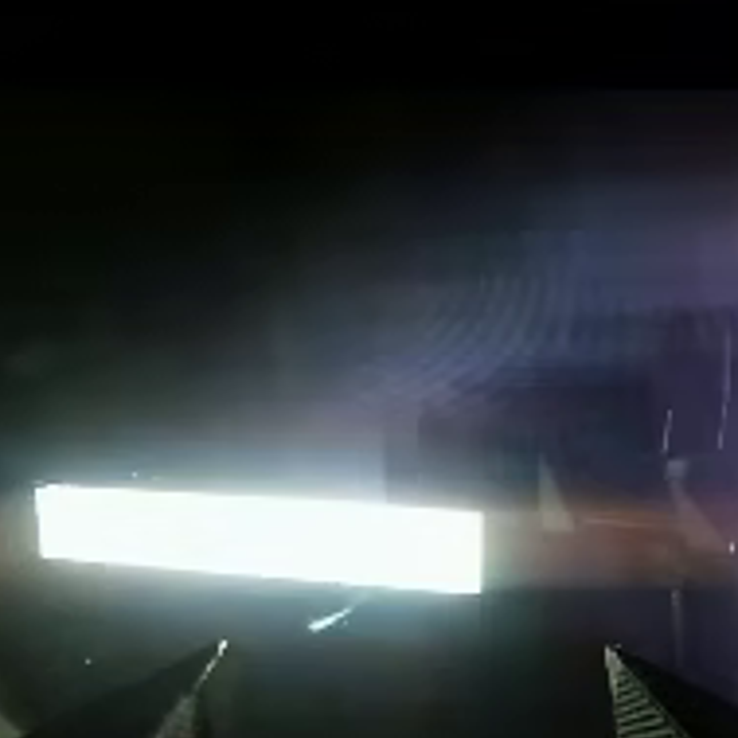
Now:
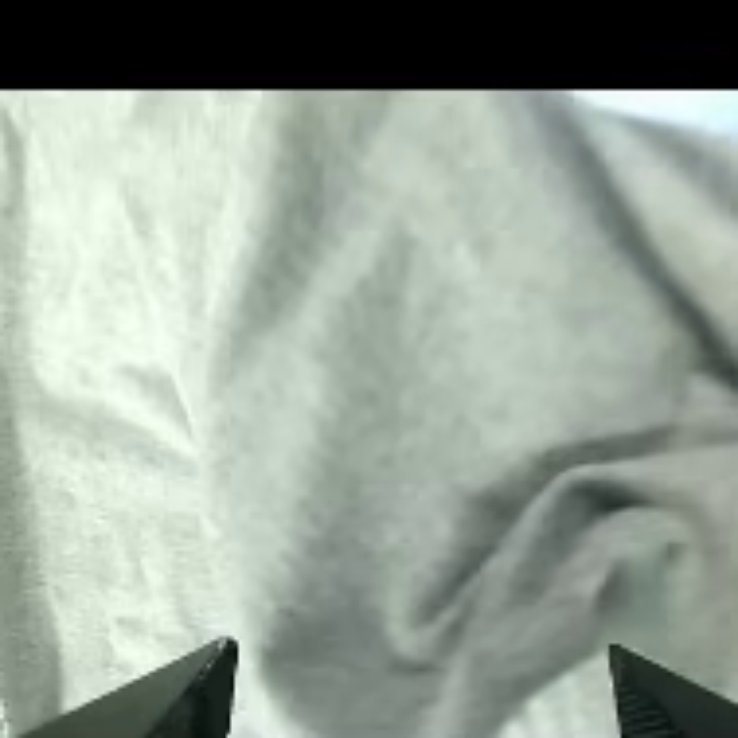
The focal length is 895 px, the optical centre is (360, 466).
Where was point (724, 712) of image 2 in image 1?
on the gripper
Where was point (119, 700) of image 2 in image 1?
on the gripper
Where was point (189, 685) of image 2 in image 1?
on the gripper
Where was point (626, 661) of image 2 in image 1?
on the gripper
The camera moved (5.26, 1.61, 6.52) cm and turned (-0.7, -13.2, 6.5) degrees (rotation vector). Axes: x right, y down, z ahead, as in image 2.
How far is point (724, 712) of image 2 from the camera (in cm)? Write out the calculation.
Match in image 1: it moves with the camera, so can't triangulate
Estimated depth: about 15.0 cm
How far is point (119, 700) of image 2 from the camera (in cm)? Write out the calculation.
Match in image 1: it moves with the camera, so can't triangulate
Estimated depth: about 15.4 cm
